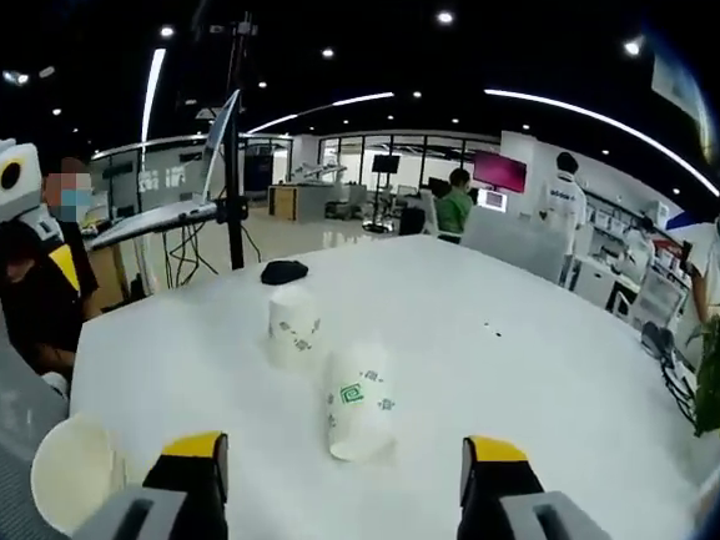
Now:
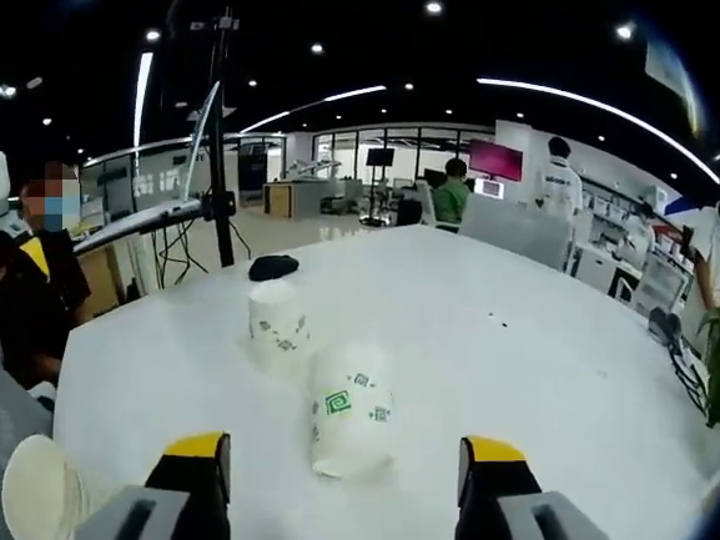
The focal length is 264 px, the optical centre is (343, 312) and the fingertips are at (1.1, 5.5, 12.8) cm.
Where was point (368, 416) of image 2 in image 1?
[377, 405]
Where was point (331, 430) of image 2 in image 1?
[345, 418]
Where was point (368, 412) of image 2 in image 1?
[377, 402]
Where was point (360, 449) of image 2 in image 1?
[370, 433]
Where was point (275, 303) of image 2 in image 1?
[293, 306]
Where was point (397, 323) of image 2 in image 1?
[400, 328]
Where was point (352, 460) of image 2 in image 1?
[363, 444]
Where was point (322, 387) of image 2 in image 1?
[338, 381]
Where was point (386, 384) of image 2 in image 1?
[391, 380]
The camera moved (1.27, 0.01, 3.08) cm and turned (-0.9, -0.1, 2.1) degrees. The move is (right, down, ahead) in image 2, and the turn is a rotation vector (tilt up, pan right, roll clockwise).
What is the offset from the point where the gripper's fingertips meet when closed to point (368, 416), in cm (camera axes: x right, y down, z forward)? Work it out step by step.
Same point in image 1: (377, 405)
Lens distortion: small
Without the rotation = (377, 405) rotated by (0.9, 0.1, -2.1) degrees = (381, 399)
Parallax in y = 399 - 416 = -17 px
Pixels from centre = 399 - 312 = 87 px
Depth = (focal length * move down - pixels from centre * move ahead) / parallax = (264 * 0.01 - 87 * 3.08) / (-17) = (2.64 - 267.96) / (-17) = -265.32 / (-17) = 15.6 cm
Right of the camera ~ 1.6 cm
Down from the camera ~ 6.5 cm
From the fingertips = (right, down, depth) - fingertips = (1.6, 6.5, 15.6) - (1.1, 5.5, 12.8) = (0.5, 1.0, 2.8) cm
Would the fingertips close on that exact spot? no
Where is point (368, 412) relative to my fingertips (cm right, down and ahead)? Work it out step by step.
Same point in image 1: (377, 402)
Lens distortion: small
Without the rotation = (377, 402) rotated by (0.9, 0.1, -2.1) degrees = (380, 396)
Parallax in y = 396 - 412 = -16 px
Pixels from centre = 396 - 312 = 84 px
Depth = (focal length * move down - pixels from centre * move ahead) / parallax = (264 * 0.01 - 84 * 3.08) / (-16) = (2.64 - 258.72) / (-16) = -256.08 / (-16) = 16.0 cm
Right of the camera ~ 1.6 cm
Down from the camera ~ 6.4 cm
From the fingertips = (right, down, depth) - fingertips = (1.6, 6.4, 16.0) - (1.1, 5.5, 12.8) = (0.5, 0.9, 3.2) cm
Would the fingertips close on that exact spot? no
